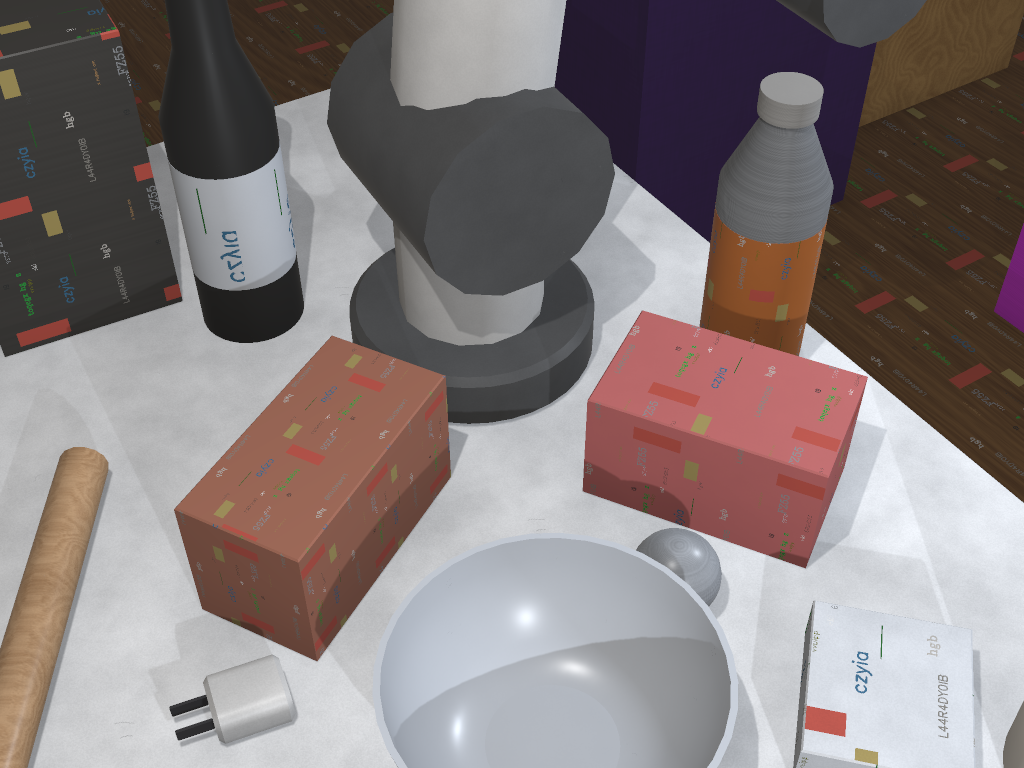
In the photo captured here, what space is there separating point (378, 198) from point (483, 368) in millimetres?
105

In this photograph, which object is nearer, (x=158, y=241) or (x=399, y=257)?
(x=399, y=257)

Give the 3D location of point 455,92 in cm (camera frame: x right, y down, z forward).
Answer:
(-2.6, -13.4, 59.5)

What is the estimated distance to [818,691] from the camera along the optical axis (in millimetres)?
553

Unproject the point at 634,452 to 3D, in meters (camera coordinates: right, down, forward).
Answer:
(0.060, 0.034, 0.632)

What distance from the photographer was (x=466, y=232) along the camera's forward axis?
2.017 ft

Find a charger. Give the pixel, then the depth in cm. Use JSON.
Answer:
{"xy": [241, 701], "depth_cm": 55.7}

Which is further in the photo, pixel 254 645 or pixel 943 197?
pixel 943 197

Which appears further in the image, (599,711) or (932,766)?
(599,711)

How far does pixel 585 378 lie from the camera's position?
73.0 cm

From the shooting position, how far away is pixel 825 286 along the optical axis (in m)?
1.99

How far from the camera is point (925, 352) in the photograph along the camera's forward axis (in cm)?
187.7

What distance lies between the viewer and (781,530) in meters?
0.62

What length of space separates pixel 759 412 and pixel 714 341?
0.173ft

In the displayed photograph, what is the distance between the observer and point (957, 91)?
238.8 centimetres

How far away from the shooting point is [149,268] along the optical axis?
75.3cm

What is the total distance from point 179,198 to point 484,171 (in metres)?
0.19

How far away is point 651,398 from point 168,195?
401 mm
